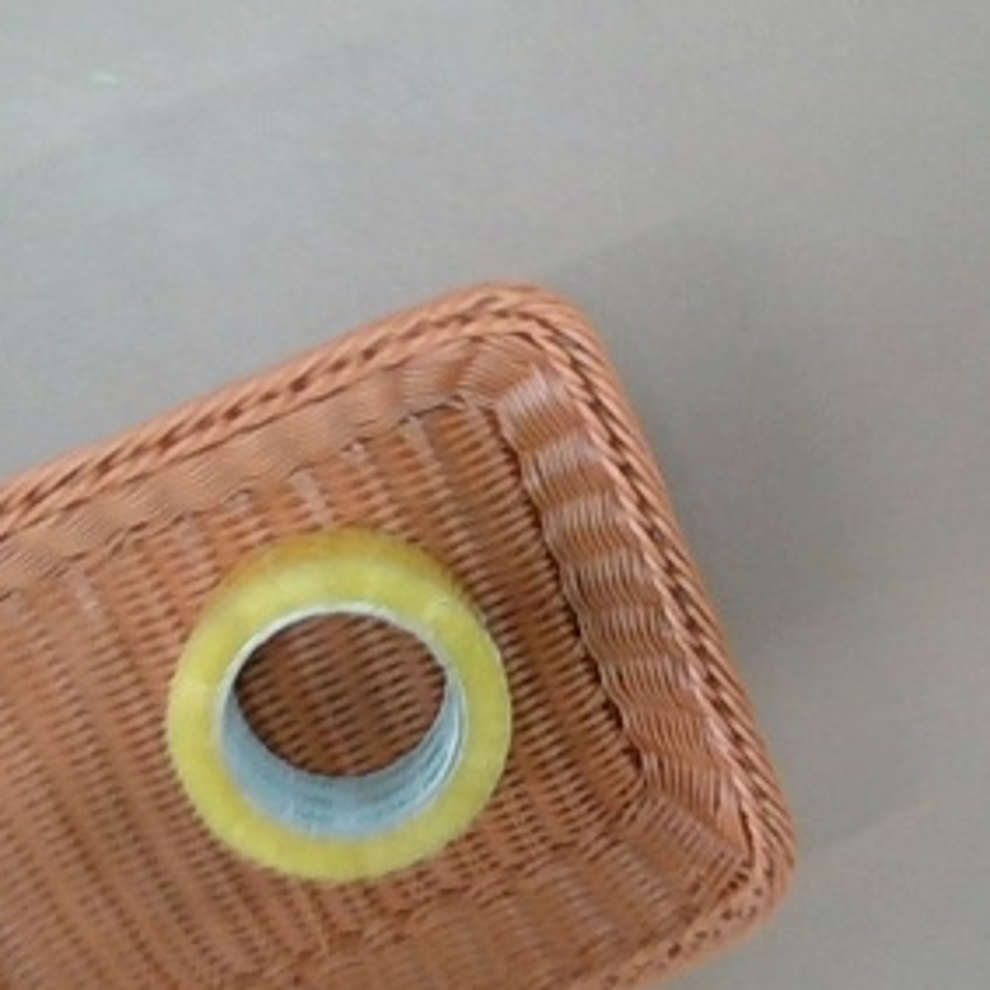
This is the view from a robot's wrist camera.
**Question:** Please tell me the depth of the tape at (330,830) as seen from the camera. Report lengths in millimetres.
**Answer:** roughly 456 millimetres

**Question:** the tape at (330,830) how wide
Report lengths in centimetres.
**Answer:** roughly 11.0 centimetres

